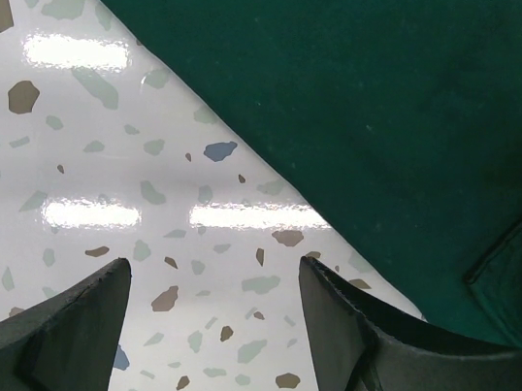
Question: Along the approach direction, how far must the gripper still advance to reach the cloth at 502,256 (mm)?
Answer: 65

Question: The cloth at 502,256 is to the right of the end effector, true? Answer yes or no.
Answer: yes

